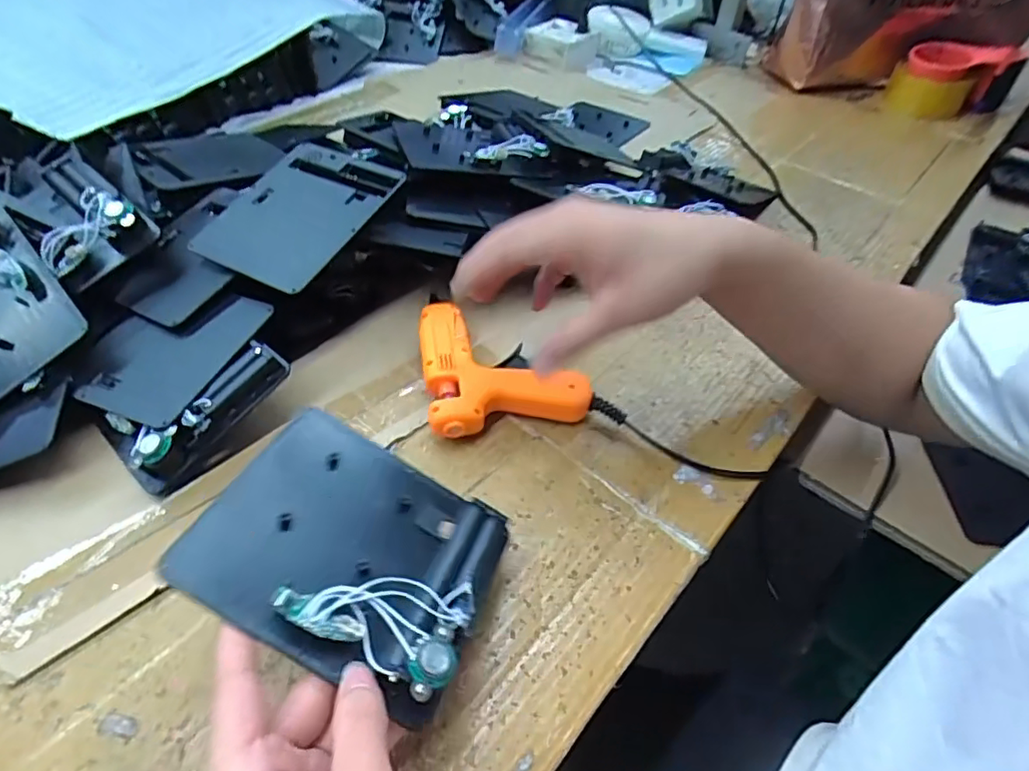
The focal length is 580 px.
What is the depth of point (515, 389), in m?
0.404
